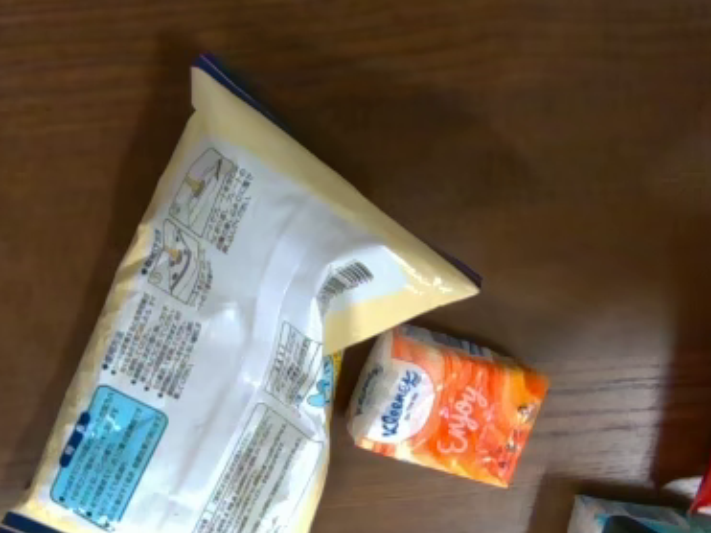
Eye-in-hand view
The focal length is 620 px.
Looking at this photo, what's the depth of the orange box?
~26cm
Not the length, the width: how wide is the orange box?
~8cm
